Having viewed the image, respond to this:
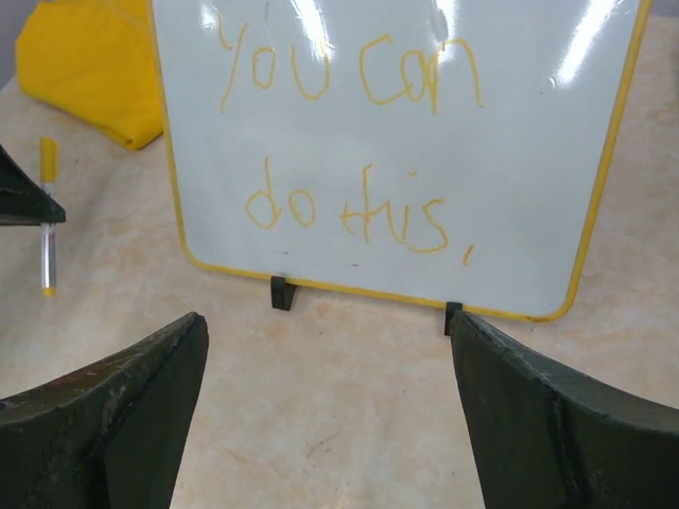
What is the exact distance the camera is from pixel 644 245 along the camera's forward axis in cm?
42.0

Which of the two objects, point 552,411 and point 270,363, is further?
point 270,363

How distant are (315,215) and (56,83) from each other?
45.8 cm

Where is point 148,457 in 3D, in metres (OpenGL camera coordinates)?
(-0.043, -0.045, -0.102)

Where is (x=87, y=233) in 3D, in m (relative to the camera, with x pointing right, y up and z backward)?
(-0.283, 0.023, -0.514)

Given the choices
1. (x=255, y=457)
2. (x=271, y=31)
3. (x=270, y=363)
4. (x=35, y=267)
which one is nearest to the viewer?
(x=271, y=31)

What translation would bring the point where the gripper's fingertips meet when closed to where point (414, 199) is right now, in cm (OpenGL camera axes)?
(6.1, 6.4, -20.7)

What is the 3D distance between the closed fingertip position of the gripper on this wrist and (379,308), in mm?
280

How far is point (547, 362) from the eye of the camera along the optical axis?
0.334ft

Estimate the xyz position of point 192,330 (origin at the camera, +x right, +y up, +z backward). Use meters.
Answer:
(-0.042, -0.022, -0.131)

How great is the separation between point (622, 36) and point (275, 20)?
22.9 centimetres

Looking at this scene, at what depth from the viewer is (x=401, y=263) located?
38.2 centimetres

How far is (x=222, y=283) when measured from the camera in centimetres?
46.0

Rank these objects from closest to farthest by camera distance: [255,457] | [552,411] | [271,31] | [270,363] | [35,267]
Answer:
[552,411]
[271,31]
[255,457]
[270,363]
[35,267]

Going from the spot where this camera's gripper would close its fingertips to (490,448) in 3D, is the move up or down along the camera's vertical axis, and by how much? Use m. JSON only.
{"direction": "down", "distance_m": 0.026}

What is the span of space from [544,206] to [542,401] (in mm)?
275

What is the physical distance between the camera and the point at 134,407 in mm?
96

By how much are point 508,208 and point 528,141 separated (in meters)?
0.05

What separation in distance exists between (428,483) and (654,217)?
325mm

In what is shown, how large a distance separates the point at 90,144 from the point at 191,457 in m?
0.42

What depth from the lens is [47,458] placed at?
0.223 ft

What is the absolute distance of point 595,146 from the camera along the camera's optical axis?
0.30 m

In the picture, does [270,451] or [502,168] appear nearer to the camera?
[502,168]

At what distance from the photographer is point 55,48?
0.61 metres

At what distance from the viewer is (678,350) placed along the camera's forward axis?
1.216 feet

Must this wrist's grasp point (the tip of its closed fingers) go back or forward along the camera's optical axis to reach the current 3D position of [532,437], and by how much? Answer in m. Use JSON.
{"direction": "back", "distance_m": 0.062}

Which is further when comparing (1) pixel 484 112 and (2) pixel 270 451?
(2) pixel 270 451
